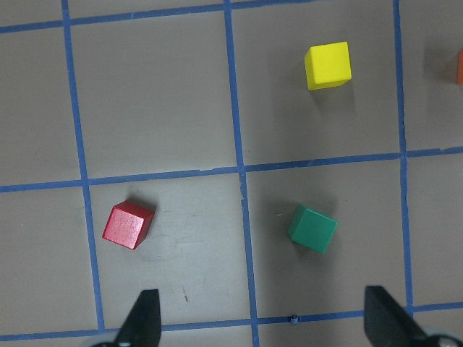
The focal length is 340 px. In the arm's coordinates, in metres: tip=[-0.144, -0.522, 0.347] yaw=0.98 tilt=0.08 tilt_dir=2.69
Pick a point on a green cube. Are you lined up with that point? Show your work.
Green cube: pixel (311, 229)
Spot straight below the gripper: (246, 204)
Offset right in the picture ≈ 0.087 m
Offset up in the picture ≈ -0.029 m
Picture right, in the arm's axes = (cos(yaw), sin(yaw)) = (cos(0.98), sin(0.98)) = (0.557, 0.830)
Picture up, in the arm's axes = (-sin(yaw), cos(yaw)) = (-0.830, 0.557)
Move = offset right × picture right + offset up × picture up = 0.087 × (0.557, 0.830) + (-0.029) × (-0.830, 0.557) = (0.073, 0.056) m
Target = tip + move = (-0.144, -0.522) + (0.073, 0.056) = (-0.071, -0.466) m
Distance to move = √(0.073² + 0.056²) = 0.092 m
Lined up (within 0.02 m)? 0.092 ≥ 0.02, so no
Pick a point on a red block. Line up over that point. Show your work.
Red block: pixel (129, 222)
Spot straight below the gripper: (246, 204)
Offset right in the picture ≈ -0.164 m
Offset up in the picture ≈ -0.015 m
Picture right, in the arm's axes = (cos(yaw), sin(yaw)) = (cos(0.98), sin(0.98)) = (0.557, 0.830)
Picture up, in the arm's axes = (-sin(yaw), cos(yaw)) = (-0.830, 0.557)
Move = offset right × picture right + offset up × picture up = -0.164 × (0.557, 0.830) + (-0.015) × (-0.830, 0.557) = (-0.079, -0.144) m
Target = tip + move = (-0.144, -0.522) + (-0.079, -0.144) = (-0.223, -0.666) m
Distance to move = √((-0.079)² + (-0.144)²) = 0.164 m
Lined up before moving (within 0.02 m)? 0.164 ≥ 0.02, so no
